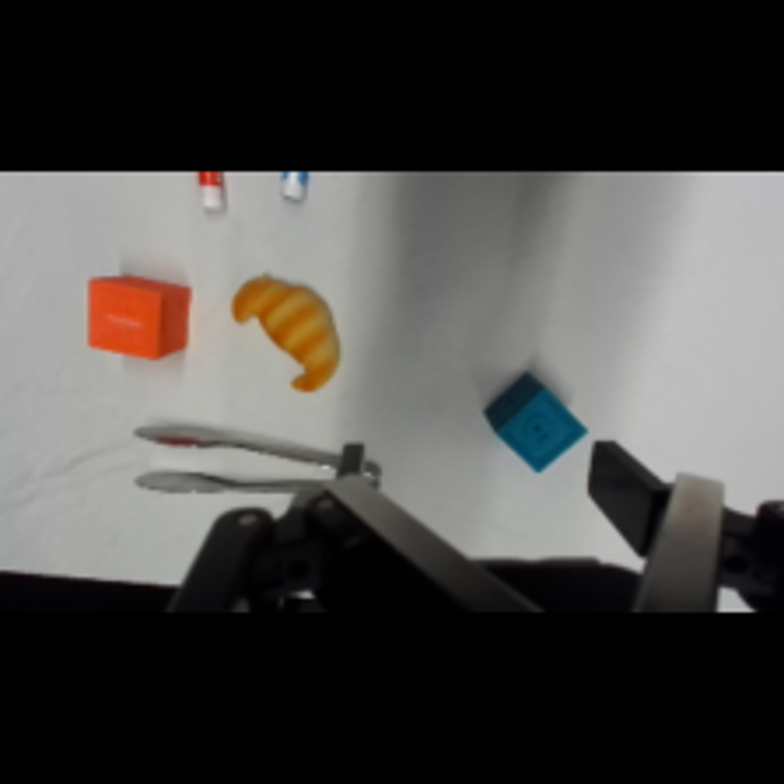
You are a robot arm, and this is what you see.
Q1. How wide does the teal-blue cube near (526, 418) measure?
A1. Maybe 2.7 inches.

Q2. Kindly provide the distance between the orange-red cube near (134, 316) and the teal-blue cube near (526, 418).
A2. The distance is about 12.7 inches.

Q3. what depth is the teal-blue cube near (526, 418) at
A3. Roughly 13.7 inches.

Q4. The orange-red cube near (134, 316) is how far from the camera?
A4. 13.0 inches.

